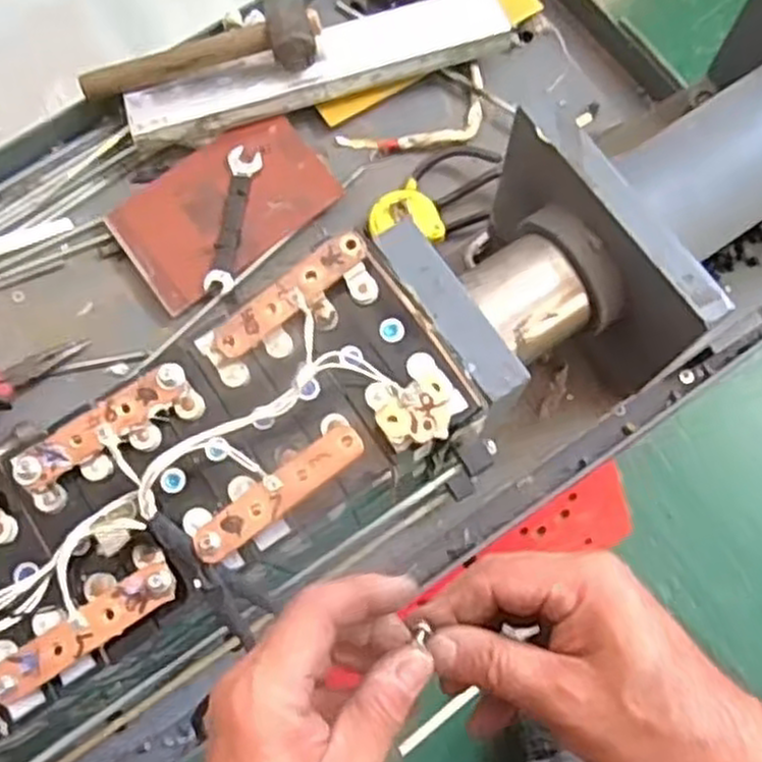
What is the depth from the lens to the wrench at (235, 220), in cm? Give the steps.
Edge pixels: (243, 146), (215, 296)
Physical size parallel to the image plane ≈ 15.3 cm
Size in pixels = √((243 − 215)² + (296 − 146)²) = 153 px
Focal length ≈ 800 px
Distance from the camera = focal length × physical size / size in pixels = 800 × 15.3 / 153 = 80.0 cm
